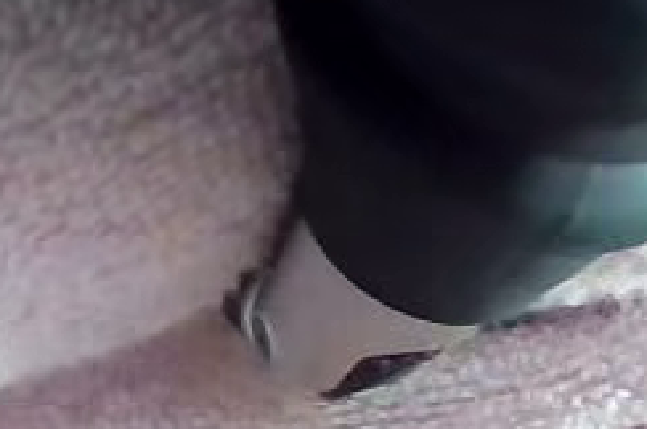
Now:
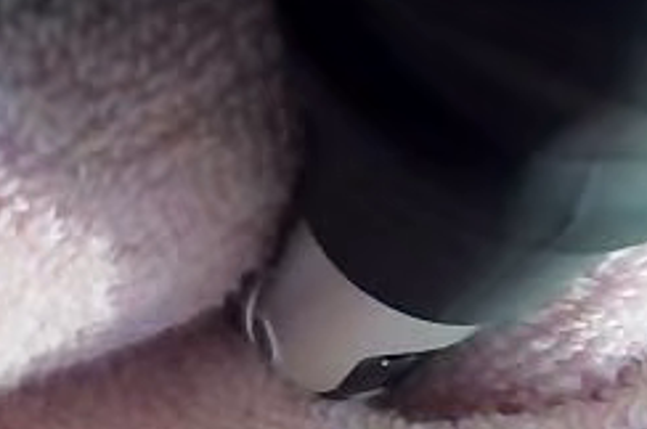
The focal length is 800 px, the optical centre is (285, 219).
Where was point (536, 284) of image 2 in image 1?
moved
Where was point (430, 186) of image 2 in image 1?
on the gripper
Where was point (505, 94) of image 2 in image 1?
on the gripper
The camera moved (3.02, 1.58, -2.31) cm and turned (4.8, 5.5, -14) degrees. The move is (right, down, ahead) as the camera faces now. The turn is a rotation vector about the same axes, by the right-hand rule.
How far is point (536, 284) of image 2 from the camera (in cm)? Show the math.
In image 1: it moved, so can't triangulate
Estimated depth ~ 7.3 cm
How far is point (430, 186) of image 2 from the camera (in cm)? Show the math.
In image 1: it moves with the camera, so can't triangulate
Estimated depth ~ 6.8 cm
